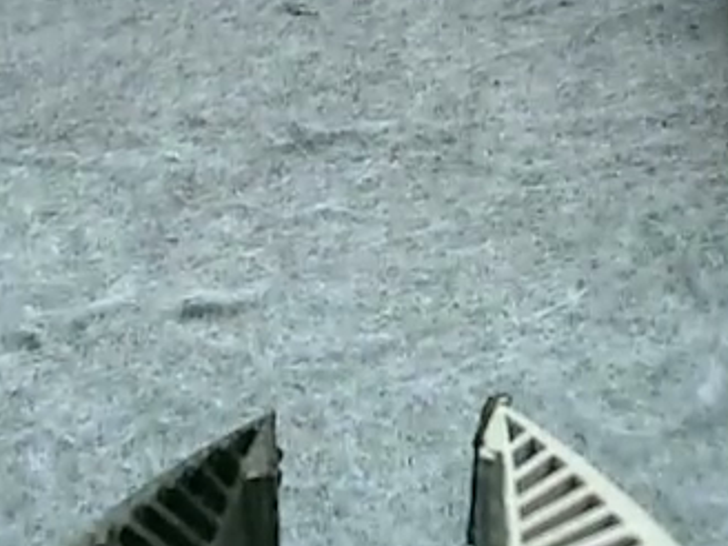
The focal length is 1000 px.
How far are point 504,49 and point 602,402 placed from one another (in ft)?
0.26

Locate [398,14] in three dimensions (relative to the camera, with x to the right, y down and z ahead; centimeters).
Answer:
(0.7, -5.6, 21.9)

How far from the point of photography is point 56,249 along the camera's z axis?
0.675 ft

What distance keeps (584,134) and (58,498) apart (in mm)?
122

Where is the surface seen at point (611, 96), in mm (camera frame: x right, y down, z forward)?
(49, -35, 202)

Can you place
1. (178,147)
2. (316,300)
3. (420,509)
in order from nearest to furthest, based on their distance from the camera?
(420,509)
(316,300)
(178,147)

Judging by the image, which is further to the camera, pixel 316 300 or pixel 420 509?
pixel 316 300

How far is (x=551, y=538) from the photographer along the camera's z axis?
108 millimetres

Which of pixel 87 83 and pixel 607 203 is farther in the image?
pixel 87 83

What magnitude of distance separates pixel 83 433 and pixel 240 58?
88mm

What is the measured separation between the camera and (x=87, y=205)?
0.21 m

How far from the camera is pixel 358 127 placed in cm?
20.8

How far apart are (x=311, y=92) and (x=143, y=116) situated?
0.04 m

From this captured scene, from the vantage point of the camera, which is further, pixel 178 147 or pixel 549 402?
pixel 178 147

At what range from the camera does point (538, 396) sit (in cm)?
17.6

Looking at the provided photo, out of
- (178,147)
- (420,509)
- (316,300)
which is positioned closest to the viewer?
(420,509)

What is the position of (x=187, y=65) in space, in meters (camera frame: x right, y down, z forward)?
(-0.039, -0.046, 0.222)

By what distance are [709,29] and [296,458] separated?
0.389 ft

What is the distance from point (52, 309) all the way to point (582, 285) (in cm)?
10.4

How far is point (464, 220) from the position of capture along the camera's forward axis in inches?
7.64

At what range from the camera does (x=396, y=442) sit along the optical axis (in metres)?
0.18

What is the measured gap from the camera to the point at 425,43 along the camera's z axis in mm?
214

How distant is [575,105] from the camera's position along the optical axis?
202mm
